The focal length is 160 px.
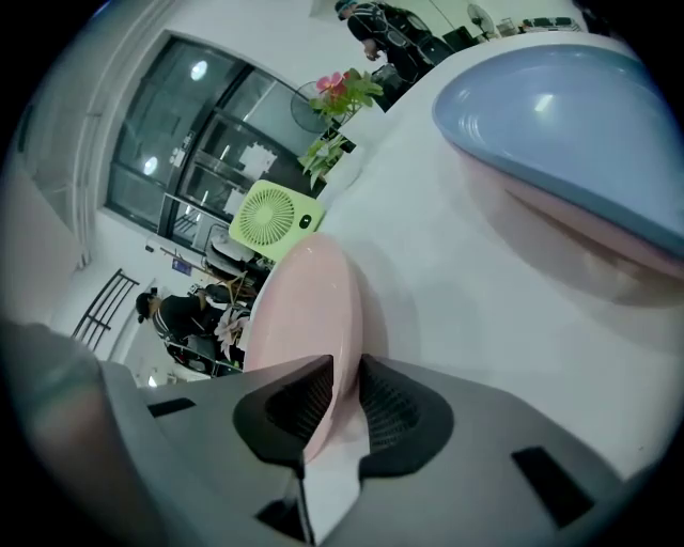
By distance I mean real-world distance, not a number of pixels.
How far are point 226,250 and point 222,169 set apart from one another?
1.53 metres

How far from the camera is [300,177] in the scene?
2813 millimetres

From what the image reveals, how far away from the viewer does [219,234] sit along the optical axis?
2.64 metres

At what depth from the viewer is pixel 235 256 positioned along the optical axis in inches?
105.60

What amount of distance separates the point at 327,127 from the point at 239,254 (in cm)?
283.8

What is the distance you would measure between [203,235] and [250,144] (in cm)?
213.5

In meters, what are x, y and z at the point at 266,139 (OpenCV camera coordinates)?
(-1.421, -2.438, 2.179)

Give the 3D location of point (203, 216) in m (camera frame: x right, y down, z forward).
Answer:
(-2.955, -1.258, 2.583)

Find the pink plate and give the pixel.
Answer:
(304, 311)

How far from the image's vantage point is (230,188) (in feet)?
8.13

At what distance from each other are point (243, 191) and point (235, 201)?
0.25m

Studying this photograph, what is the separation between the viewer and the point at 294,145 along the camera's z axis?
242.8 cm

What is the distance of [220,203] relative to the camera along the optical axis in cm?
257.0

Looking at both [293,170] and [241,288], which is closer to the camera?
[241,288]

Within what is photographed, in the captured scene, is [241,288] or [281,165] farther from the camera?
[281,165]

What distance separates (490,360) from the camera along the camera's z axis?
9.4 centimetres

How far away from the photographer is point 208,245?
258.4 centimetres
